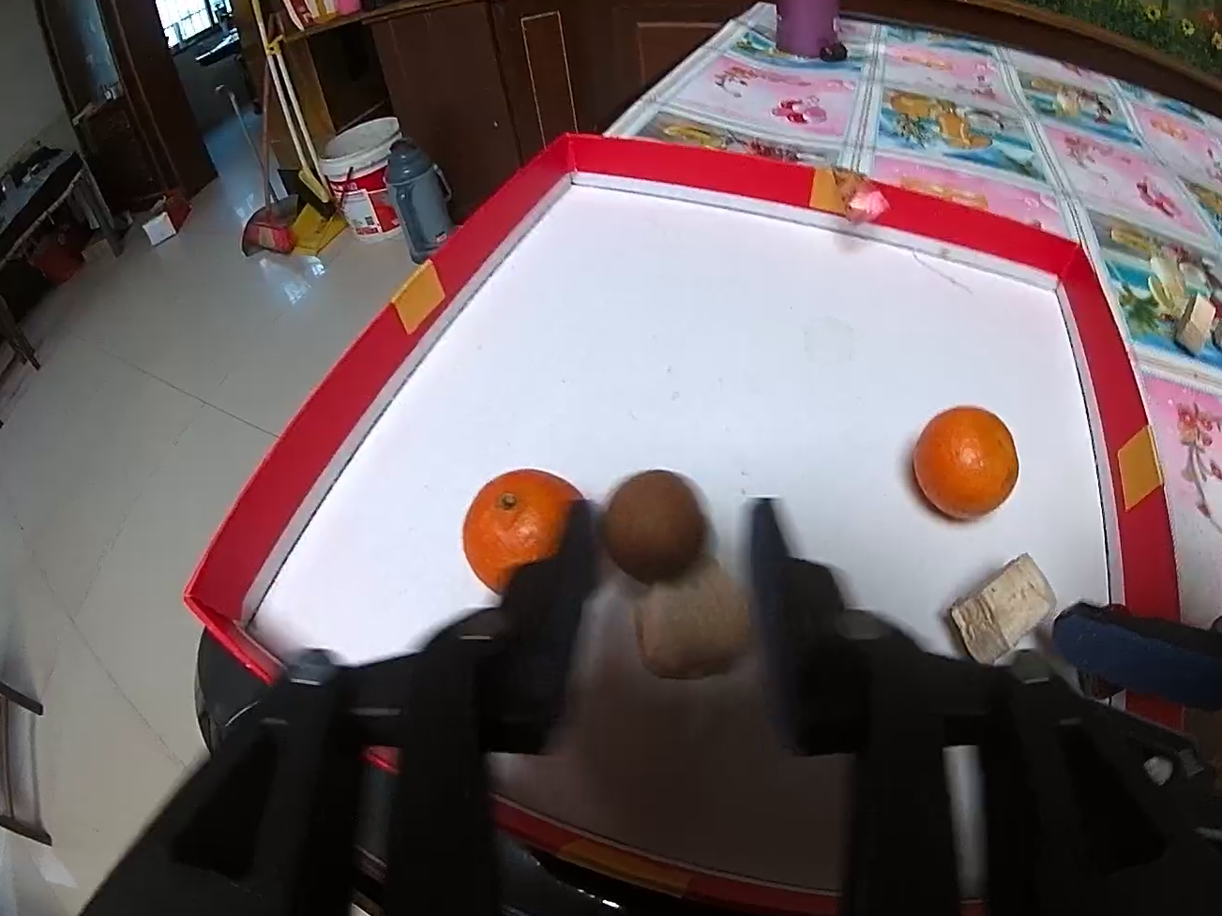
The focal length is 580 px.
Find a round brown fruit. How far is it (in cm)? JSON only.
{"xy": [655, 527], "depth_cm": 10.9}
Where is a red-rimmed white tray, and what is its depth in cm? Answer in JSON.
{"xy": [644, 303], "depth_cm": 22.0}
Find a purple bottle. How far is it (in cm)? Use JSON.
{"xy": [811, 15], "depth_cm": 44.9}
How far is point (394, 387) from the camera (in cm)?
18.9
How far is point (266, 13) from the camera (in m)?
1.253
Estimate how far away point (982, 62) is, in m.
0.473
